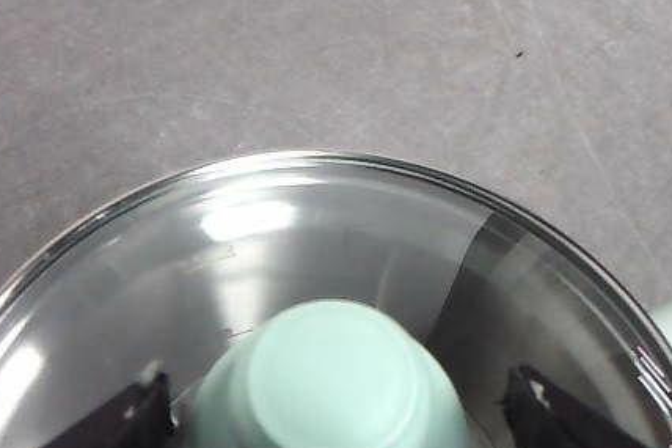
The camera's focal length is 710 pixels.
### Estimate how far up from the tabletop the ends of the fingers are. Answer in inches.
Approximately 6.6 inches

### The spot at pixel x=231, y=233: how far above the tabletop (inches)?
Approximately 5.5 inches

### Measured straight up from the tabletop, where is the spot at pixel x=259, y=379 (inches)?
Approximately 7.1 inches

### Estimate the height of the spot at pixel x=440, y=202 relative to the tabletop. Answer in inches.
Approximately 5.5 inches

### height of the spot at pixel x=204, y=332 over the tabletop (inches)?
Approximately 5.2 inches

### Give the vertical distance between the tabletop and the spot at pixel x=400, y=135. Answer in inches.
Approximately 0.0 inches

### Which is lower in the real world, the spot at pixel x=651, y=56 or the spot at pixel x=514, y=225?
The spot at pixel x=651, y=56

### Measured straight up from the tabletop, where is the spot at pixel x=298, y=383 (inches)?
Approximately 7.1 inches

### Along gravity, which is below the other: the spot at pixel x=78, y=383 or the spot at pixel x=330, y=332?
The spot at pixel x=78, y=383

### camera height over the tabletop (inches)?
Approximately 11.2 inches

